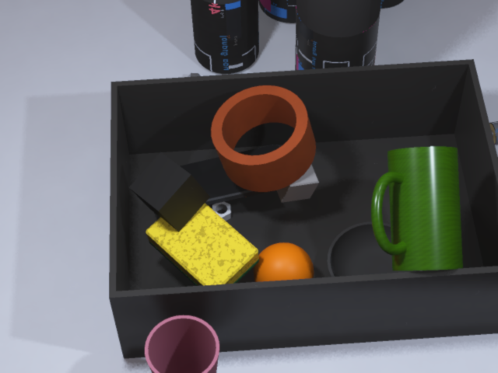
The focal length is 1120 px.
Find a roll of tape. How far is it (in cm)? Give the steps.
Pixel: (258, 113)
Edges: (247, 88), (280, 188)
Size in the image = √((280 − 247)² + (188 − 88)²) = 105 px
True size ≈ 10.9 cm
Distance from the camera = focal length × true size / size in the image = 1120 × 10.9 / 105 = 116.3 cm
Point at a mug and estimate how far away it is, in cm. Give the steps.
Pixel: (420, 209)
Edges: (412, 148), (418, 270)
Size in the image = √((418 − 412)² + (270 − 148)²) = 122 px
True size ≈ 11.1 cm
Distance from the camera = focal length × true size / size in the image = 1120 × 11.1 / 122 = 101.9 cm
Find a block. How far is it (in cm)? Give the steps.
Pixel: (170, 191)
Edges: (144, 169), (195, 213)
Size in the image = √((195 − 144)² + (213 − 169)²) = 67 px
True size ≈ 6.6 cm
Distance from the camera = focal length × true size / size in the image = 1120 × 6.6 / 67 = 110.3 cm
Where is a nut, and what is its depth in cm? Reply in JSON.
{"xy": [222, 207], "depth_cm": 120.6}
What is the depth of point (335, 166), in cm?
124.0
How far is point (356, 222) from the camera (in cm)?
119.6
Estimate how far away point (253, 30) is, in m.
1.286
